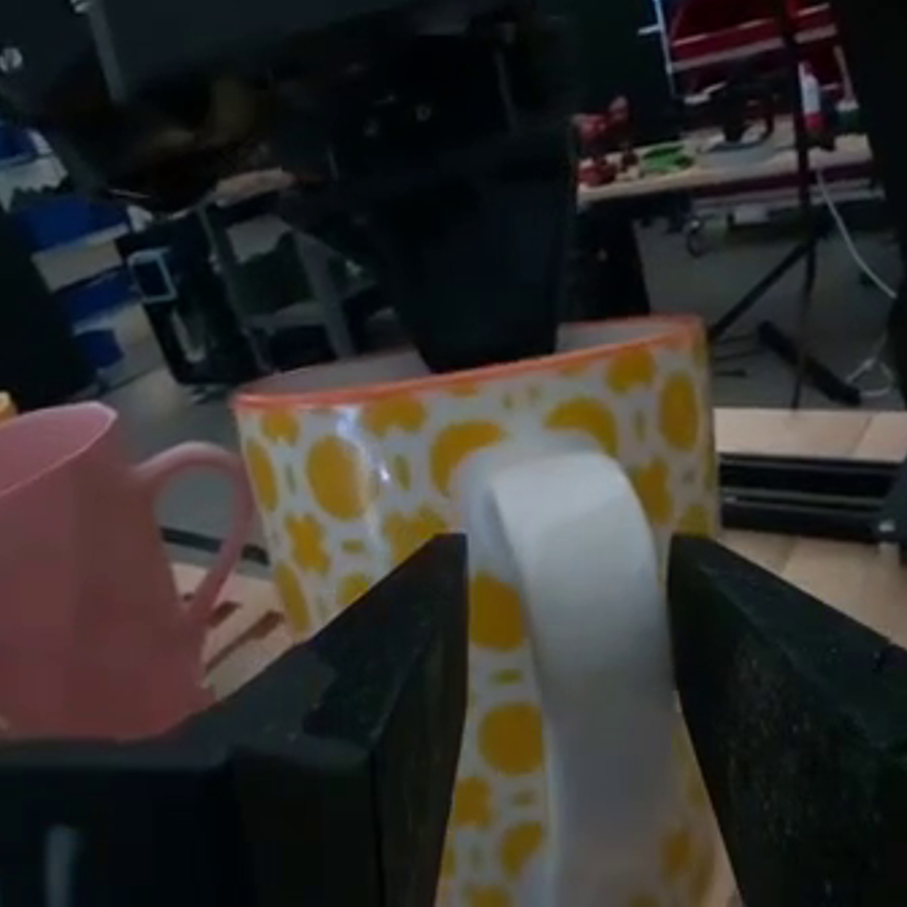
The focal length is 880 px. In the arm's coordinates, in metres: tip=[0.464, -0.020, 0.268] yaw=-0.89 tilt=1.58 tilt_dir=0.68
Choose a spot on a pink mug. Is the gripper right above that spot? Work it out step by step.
Pink mug: at (41, 569)
Going straight down, the gripper lands: below the picture
Gap right in the picture ≈ -0.141 m
Gap up in the picture ≈ 0.106 m
Picture right, in the arm's axes = (cos(yaw), sin(yaw)) = (cos(-0.89), sin(-0.89)) = (0.629, -0.777)
Picture up, in the arm's axes = (-sin(yaw), cos(yaw)) = (0.777, 0.629)
Move = gap right × picture right + gap up × picture up = -0.141 × (0.629, -0.777) + 0.106 × (0.777, 0.629) = (-0.006, 0.176) m
Target = tip + move = (0.464, -0.020) + (-0.006, 0.176) = (0.458, 0.156) m
Length of the move = √((-0.006)² + 0.176²) = 0.176 m
Lined up (within 0.02 m)? 0.176 ≥ 0.02, so no
